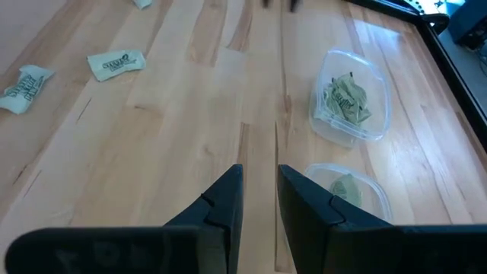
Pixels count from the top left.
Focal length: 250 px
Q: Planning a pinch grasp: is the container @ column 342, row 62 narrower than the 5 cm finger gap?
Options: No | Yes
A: No
